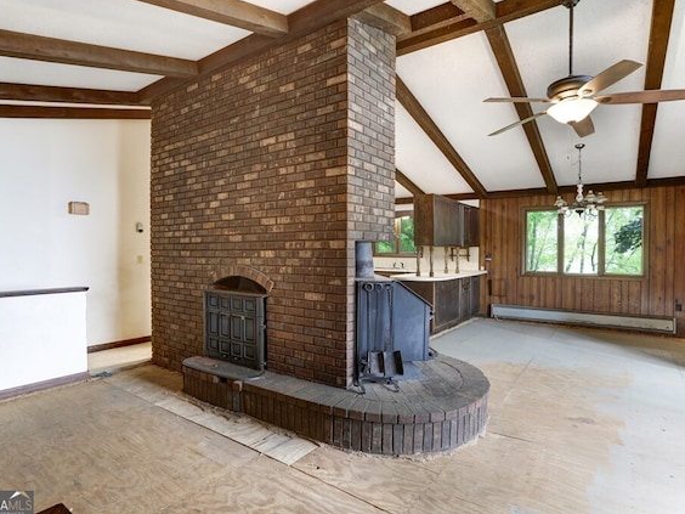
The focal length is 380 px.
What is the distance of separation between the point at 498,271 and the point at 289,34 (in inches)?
243

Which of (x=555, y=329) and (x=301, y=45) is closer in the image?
(x=301, y=45)

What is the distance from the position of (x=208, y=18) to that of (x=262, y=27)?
0.41m

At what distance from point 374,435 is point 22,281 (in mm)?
4500

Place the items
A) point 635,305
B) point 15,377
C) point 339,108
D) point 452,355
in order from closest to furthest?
point 339,108 < point 15,377 < point 452,355 < point 635,305

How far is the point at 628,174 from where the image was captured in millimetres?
6117

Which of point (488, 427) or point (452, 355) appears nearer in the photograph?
point (488, 427)

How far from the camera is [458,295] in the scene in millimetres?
6947

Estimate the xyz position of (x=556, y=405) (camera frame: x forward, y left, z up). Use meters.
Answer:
(3.45, -1.95, -1.35)

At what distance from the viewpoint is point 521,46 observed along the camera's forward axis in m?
4.05

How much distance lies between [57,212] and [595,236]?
8.38 metres

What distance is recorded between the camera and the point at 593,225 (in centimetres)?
685

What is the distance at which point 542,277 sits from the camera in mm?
7224

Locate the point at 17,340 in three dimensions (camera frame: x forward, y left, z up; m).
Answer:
(3.64, 3.09, -0.80)

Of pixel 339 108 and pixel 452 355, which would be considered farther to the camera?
pixel 452 355

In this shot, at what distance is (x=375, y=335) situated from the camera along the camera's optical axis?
3.10 metres

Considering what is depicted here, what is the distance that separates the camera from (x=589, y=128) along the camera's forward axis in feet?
12.4

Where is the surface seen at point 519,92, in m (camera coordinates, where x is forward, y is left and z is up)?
(4.50, -2.10, 1.95)

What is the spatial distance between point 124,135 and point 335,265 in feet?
13.8

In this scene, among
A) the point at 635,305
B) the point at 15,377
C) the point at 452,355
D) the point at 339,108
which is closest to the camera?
the point at 339,108

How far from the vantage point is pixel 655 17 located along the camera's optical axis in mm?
3391

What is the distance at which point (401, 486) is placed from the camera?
2.27 metres

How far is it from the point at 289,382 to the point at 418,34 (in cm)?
334
